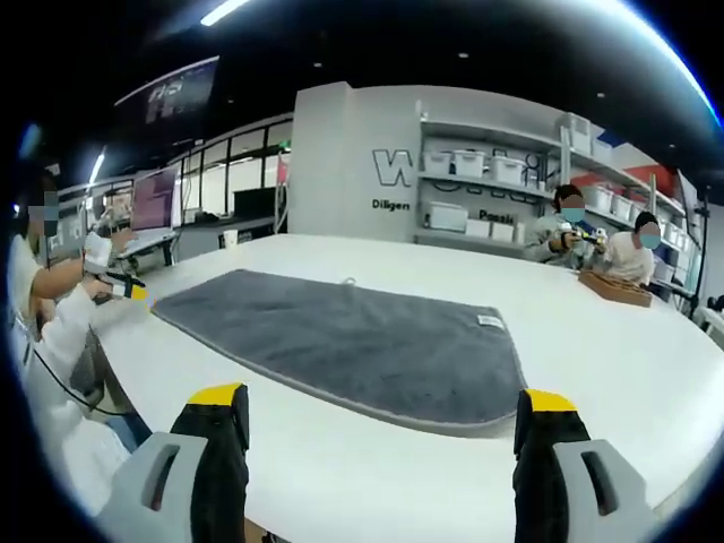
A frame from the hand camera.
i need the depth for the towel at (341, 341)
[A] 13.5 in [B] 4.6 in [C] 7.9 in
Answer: A
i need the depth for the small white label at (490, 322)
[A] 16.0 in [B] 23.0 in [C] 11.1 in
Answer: A
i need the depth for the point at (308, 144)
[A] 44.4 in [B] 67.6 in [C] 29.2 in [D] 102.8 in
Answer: D
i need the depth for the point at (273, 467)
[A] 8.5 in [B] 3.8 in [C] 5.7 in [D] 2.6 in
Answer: C
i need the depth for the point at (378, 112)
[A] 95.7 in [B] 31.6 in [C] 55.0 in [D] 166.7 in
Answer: A
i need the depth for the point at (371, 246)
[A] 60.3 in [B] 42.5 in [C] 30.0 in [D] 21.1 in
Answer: B
